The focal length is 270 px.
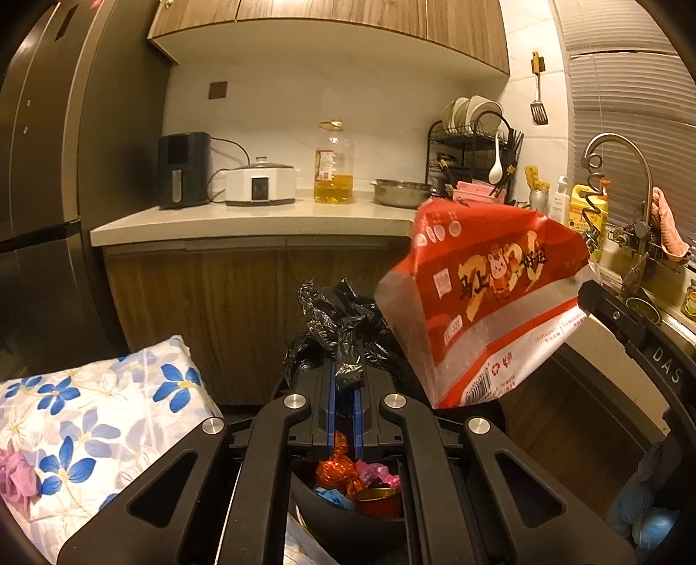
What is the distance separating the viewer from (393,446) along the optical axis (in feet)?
0.205

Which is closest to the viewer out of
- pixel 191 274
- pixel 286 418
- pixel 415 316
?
pixel 286 418

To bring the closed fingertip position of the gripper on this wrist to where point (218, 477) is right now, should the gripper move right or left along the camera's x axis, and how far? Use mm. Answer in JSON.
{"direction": "left", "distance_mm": 31}

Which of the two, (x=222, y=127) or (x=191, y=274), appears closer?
(x=191, y=274)

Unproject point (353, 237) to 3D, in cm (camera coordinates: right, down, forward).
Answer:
(2.0, -12.9, 74.1)

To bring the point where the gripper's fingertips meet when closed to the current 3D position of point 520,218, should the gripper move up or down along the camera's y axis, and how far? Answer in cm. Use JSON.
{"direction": "up", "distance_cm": 7.4}

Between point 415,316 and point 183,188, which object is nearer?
point 415,316

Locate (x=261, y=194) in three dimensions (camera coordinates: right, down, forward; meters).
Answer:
(-0.289, -0.303, 0.849)

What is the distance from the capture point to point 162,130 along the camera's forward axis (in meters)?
0.890

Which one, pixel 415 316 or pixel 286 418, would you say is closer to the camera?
pixel 286 418

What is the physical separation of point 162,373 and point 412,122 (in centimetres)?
139.4

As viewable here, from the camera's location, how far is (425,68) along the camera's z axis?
3.196 ft

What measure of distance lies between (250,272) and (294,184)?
1.356 feet

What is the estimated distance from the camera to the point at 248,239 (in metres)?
0.682

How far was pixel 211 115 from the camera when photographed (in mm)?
941

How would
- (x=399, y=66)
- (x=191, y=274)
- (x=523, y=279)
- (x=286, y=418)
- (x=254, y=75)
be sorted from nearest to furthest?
(x=286, y=418)
(x=523, y=279)
(x=191, y=274)
(x=254, y=75)
(x=399, y=66)

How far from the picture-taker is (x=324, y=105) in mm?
1040

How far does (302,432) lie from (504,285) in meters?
0.126

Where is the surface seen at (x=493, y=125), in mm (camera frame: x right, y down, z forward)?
(618, -664, 855)

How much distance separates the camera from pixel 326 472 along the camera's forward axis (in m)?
0.330

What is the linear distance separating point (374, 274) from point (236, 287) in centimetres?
40.5

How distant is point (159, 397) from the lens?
280 mm

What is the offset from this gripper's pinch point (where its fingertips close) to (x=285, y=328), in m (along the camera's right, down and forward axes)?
(-0.186, 0.103, 0.675)

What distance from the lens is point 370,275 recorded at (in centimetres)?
79.7

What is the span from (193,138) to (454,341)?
112.7 cm

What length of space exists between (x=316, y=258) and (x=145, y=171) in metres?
0.876

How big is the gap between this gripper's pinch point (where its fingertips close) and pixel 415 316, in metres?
0.043
